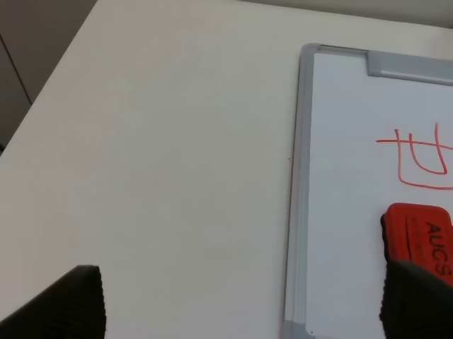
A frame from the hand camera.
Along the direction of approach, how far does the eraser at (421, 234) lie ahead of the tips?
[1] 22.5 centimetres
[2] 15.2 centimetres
1
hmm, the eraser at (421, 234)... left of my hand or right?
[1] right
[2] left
1
